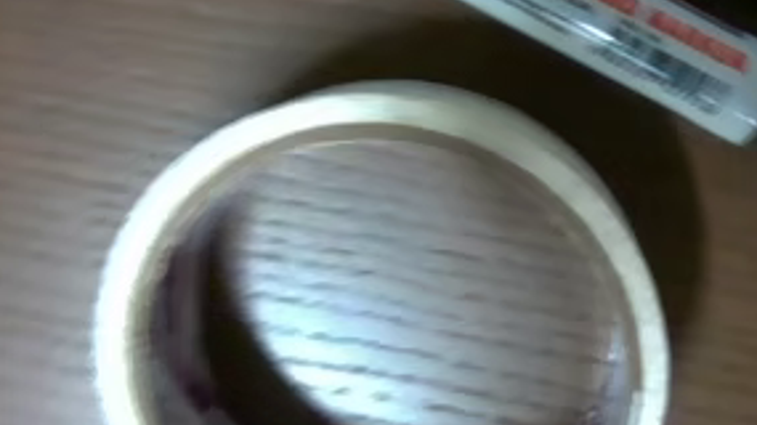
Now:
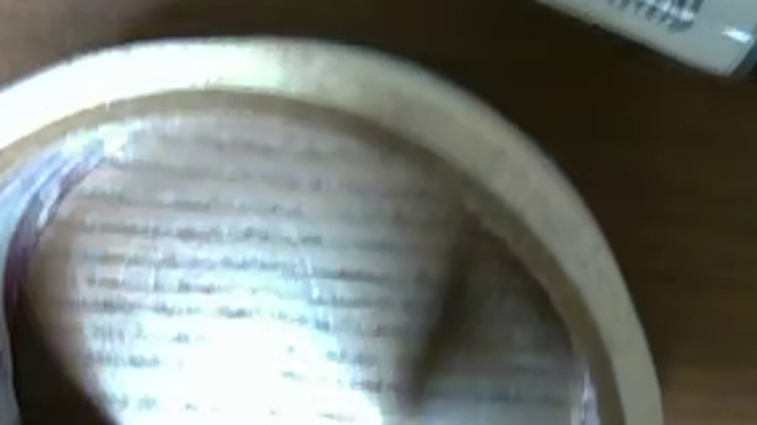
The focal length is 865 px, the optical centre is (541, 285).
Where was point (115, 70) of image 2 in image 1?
[338, 107]
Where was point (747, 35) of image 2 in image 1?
out of view
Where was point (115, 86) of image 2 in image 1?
[336, 117]
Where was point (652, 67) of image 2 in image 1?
[685, 129]
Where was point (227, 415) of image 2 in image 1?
[346, 345]
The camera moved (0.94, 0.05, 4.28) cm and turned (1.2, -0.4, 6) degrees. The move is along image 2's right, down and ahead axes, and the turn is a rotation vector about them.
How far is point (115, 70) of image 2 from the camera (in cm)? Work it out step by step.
In image 1: (338, 107)
Lens distortion: small
Corrected for the turn = (338, 107) rotated by (-1.2, 0.4, -6) degrees = (329, 148)
Parallax in x = 329 - 115 = 214 px
Pixels from centre = 329 - 541 = -212 px
Depth = (focal length * move right - pixels from centre * move ahead) / parallax = (865 * 0.94 - (-212) * 4.28) / 214 = (813.1 - (-907.36)) / 214 = 1720.46 / 214 = 8.0 cm
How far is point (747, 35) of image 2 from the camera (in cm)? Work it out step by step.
In image 1: out of view, so can't triangulate
Depth ~ 8.9 cm
